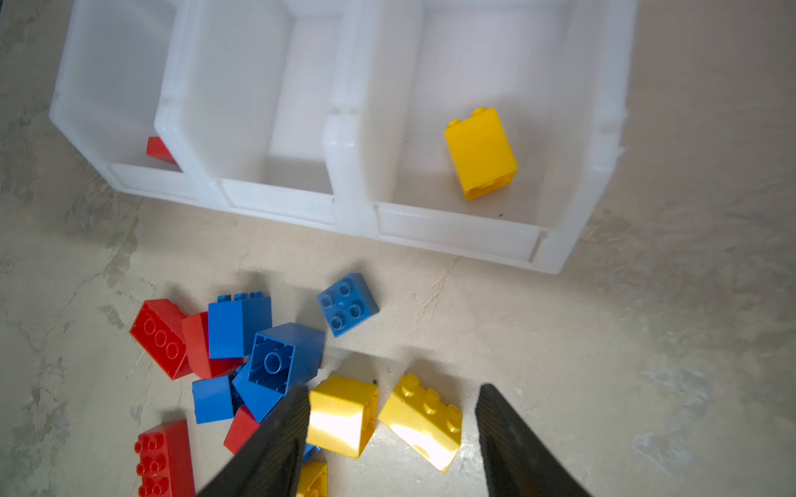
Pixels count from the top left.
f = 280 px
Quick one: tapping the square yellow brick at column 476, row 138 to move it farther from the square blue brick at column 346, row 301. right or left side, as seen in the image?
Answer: left
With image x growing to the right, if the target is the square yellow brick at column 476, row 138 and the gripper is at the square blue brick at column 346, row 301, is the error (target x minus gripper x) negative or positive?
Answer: positive
